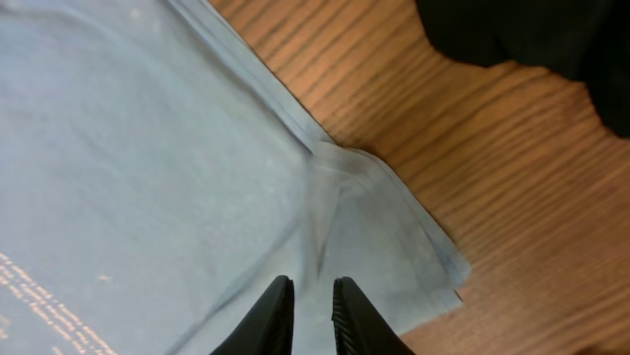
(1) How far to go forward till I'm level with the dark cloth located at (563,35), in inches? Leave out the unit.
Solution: 4.0
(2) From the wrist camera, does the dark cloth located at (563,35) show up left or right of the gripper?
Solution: right
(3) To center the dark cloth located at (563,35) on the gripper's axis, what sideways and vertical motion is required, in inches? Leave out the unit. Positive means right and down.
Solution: 4.9, -2.7
